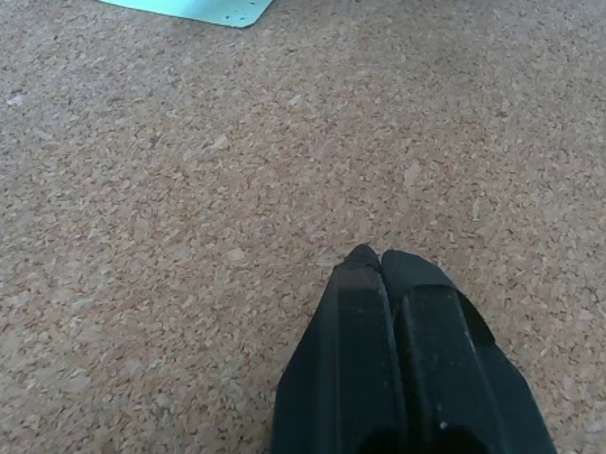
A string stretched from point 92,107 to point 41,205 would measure 4 cm.
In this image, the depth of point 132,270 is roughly 11 cm.
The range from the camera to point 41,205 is 12 cm.
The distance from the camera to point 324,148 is 13 cm.
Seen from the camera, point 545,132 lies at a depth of 13 cm.
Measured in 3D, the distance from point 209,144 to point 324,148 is 3 cm.
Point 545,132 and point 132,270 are 11 cm apart.
